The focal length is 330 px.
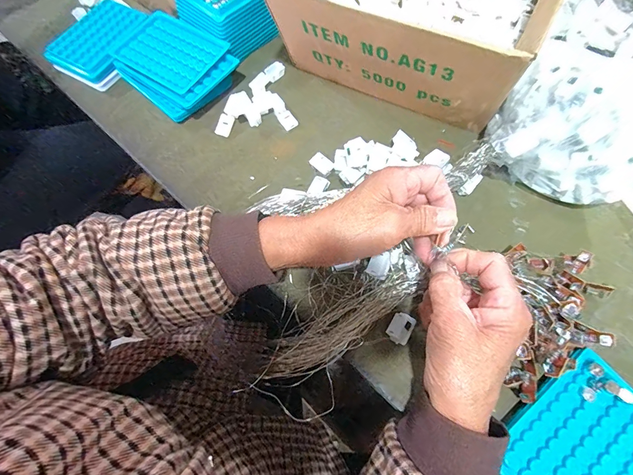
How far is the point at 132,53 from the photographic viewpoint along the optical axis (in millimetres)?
434

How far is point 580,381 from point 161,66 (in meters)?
0.56

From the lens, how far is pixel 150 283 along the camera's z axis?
248 mm

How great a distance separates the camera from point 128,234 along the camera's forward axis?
0.838 ft

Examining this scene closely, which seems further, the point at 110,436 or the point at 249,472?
the point at 249,472

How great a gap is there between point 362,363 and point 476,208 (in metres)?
0.21

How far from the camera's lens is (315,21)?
34.6cm

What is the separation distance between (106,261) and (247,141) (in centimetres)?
23.0

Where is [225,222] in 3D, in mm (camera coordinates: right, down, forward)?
(-75, -12, 272)

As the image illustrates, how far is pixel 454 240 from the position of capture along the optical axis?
1.043 feet

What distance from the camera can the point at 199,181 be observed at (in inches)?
15.63

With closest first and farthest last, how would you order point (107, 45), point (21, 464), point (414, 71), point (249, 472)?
point (21, 464) < point (249, 472) < point (414, 71) < point (107, 45)

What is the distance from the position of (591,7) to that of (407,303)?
1.499 ft

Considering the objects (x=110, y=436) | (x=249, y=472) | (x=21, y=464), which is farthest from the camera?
(x=249, y=472)

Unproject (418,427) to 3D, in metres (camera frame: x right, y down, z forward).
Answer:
(0.077, 0.143, 0.251)

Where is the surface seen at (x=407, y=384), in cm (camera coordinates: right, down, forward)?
(8.2, 13.2, 30.0)

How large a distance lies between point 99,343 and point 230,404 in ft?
0.55

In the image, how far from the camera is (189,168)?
403 mm

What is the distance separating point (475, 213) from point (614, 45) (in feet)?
1.09

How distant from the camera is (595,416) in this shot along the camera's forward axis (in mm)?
274

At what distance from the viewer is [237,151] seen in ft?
1.35

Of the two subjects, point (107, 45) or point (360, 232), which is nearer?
point (360, 232)

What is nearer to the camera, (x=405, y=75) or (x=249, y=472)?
(x=249, y=472)
